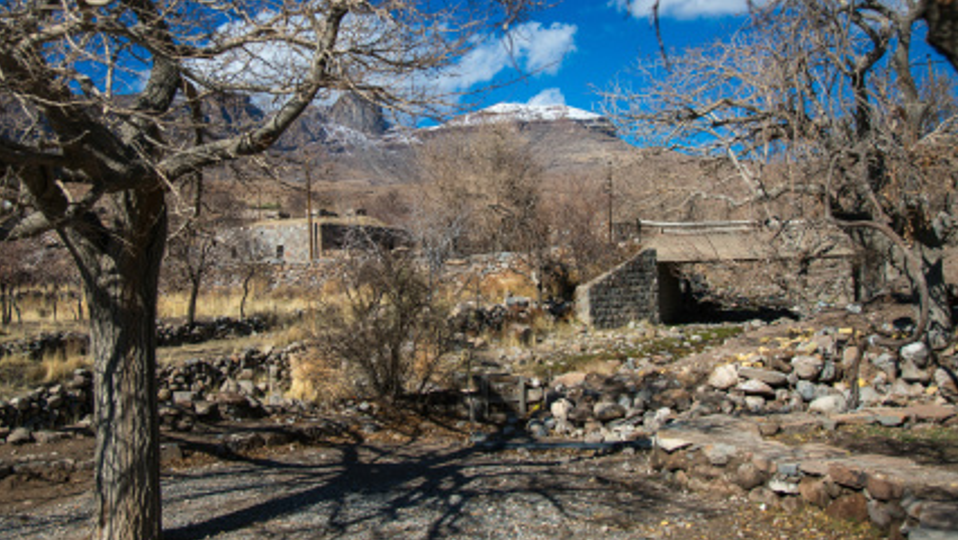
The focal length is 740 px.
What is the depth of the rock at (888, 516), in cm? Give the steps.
Opposite edges: (868, 514), (905, 514)
Actual size ~ 29.1 cm
Size in the image = 905 - 868 = 37 px
Depth = focal length * actual size / size in the image = 740 * 29.1 / 37 = 582.0 cm
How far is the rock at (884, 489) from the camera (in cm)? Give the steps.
Opposite edges: (866, 487), (903, 487)
Actual size ~ 29.6 cm
Size in the image = 903 - 866 = 37 px
Depth = focal length * actual size / size in the image = 740 * 29.6 / 37 = 592.0 cm
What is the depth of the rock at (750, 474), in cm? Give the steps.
Opposite edges: (737, 467), (762, 485)
Actual size ~ 29.1 cm
Size in the image = sqrt((762 - 737)**2 + (485 - 467)**2) = 31 px
Depth = focal length * actual size / size in the image = 740 * 29.1 / 31 = 694.6 cm
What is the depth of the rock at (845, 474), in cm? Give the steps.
Opposite edges: (827, 470), (866, 481)
Actual size ~ 33.9 cm
Size in the image = sqrt((866 - 827)**2 + (481 - 470)**2) = 41 px
Depth = focal length * actual size / size in the image = 740 * 33.9 / 41 = 611.9 cm
